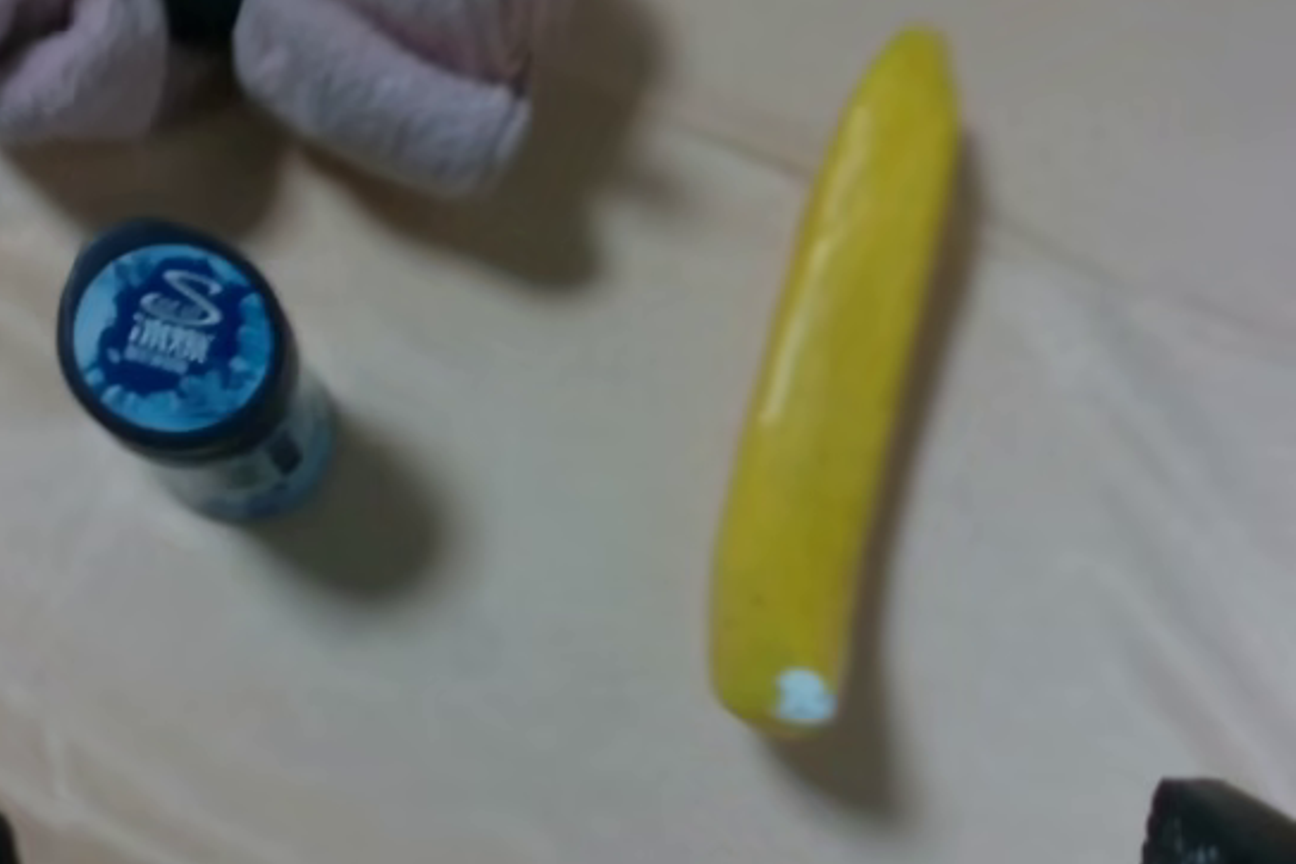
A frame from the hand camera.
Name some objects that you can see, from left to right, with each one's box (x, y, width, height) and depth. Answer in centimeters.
- small blue bottle: [57, 220, 277, 303], 30.5 cm
- yellow banana: [711, 29, 248, 706], 34.1 cm

